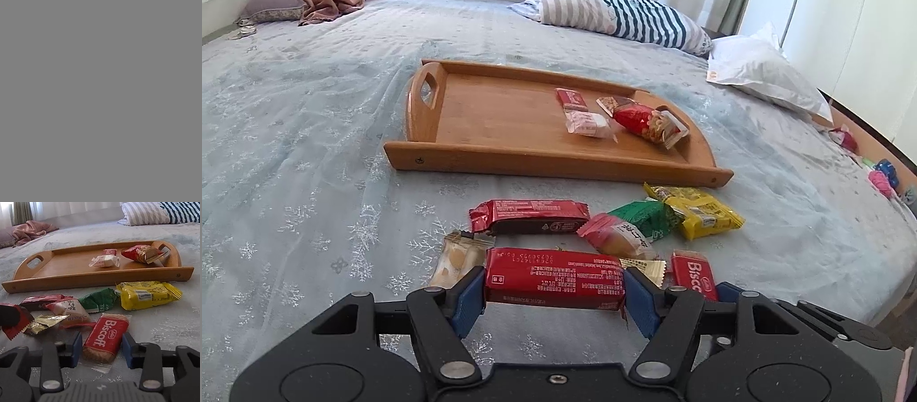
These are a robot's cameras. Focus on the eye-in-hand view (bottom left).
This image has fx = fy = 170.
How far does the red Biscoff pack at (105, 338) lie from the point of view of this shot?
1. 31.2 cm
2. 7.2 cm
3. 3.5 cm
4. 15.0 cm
4
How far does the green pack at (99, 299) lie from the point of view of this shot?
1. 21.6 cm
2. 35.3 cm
1
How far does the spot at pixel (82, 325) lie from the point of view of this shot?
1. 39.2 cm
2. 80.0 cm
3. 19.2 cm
3
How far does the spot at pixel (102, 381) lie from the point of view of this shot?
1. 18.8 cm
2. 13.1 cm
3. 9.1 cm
2
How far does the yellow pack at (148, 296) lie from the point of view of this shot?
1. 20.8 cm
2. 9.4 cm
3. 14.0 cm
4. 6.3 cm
1
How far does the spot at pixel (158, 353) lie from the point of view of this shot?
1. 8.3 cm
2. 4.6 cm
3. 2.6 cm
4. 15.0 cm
1
